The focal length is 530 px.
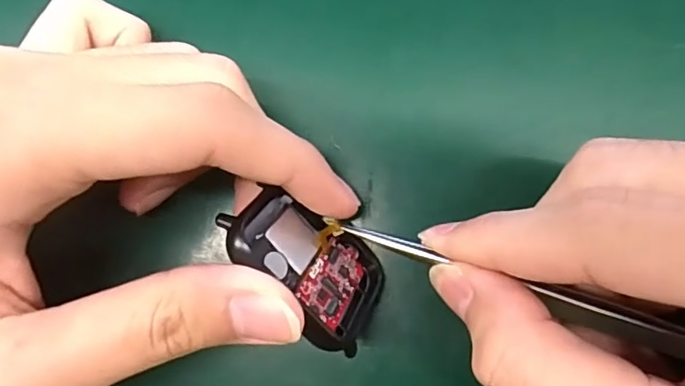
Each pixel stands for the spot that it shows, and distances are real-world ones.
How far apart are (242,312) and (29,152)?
5.5 cm

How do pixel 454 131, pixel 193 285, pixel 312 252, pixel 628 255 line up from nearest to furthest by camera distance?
pixel 628 255 < pixel 193 285 < pixel 312 252 < pixel 454 131

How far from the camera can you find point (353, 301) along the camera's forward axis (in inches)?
5.87

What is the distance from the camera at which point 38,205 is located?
0.114 m

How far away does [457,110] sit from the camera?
0.167 metres

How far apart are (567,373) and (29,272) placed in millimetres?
121

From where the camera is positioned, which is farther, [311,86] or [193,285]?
[311,86]

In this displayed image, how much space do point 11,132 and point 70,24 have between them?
6.7 centimetres

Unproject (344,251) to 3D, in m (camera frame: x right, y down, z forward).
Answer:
(0.001, 0.017, 0.156)

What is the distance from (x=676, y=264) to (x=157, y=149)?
0.106m

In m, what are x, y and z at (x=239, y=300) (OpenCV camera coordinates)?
(-0.024, 0.025, 0.122)

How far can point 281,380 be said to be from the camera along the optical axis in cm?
16.4

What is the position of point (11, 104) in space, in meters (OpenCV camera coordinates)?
(-0.066, -0.017, 0.108)

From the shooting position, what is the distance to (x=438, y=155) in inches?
6.59

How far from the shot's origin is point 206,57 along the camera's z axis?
0.464 ft

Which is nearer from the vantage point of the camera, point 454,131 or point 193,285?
point 193,285

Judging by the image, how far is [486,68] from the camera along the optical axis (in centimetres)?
16.8

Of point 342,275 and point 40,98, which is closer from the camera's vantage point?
point 40,98

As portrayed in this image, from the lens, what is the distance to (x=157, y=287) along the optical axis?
12.2 centimetres

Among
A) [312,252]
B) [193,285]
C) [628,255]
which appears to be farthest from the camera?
[312,252]

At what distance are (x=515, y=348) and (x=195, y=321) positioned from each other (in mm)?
71

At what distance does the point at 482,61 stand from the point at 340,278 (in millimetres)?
82

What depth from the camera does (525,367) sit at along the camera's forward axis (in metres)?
0.112
